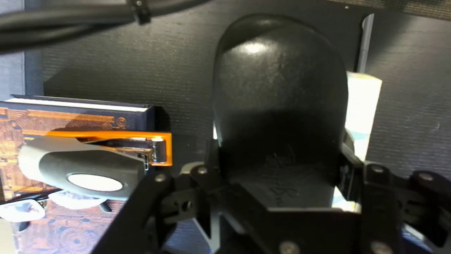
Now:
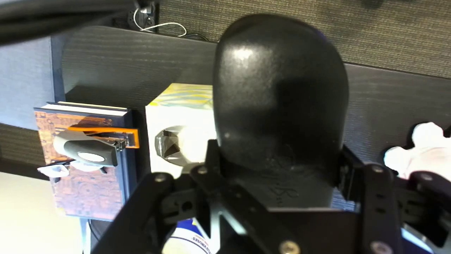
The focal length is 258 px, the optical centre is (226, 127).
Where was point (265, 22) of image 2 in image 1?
moved
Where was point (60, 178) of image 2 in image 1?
[28, 223]
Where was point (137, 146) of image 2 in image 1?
[169, 162]
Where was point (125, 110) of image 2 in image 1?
[145, 106]
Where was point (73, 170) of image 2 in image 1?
[53, 208]
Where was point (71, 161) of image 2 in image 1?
[51, 192]
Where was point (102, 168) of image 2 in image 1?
[104, 203]
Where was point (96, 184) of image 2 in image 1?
[92, 230]
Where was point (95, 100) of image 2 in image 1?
[93, 92]
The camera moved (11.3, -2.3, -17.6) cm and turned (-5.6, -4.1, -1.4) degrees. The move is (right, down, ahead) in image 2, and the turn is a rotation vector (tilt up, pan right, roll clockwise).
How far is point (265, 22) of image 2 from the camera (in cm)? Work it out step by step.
In image 1: it moved, so can't triangulate
Depth: about 12.6 cm
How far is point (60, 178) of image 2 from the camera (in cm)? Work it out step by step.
In image 1: (28, 223)
Lens distortion: small
Without the rotation = (28, 223) rotated by (5.6, 4.1, 1.4) degrees = (59, 187)
Shift in y = 187 - 178 = 9 px, too small to triangulate
Depth: about 49.7 cm
